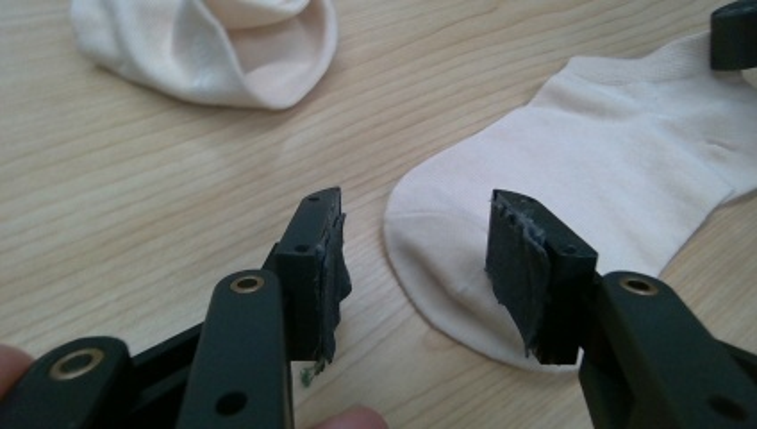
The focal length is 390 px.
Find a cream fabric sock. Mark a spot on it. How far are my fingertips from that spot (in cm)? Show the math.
Where the fingertips would meet: at (411, 240), depth ≈ 11.4 cm
Cream fabric sock: at (627, 147), depth ≈ 16.1 cm
Forward = object depth - fingertip depth = 16.1 - 11.4 = 4.7 cm
Right of the fingertips ≈ 9.4 cm
Down from the fingertips ≈ -3.6 cm
Distance = √(forward² + right² + down²) = √(4.7² + 9.4² + (-3.6)²) = 11.1 cm
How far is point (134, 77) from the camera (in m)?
0.15
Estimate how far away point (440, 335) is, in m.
0.12
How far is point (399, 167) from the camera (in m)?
0.15
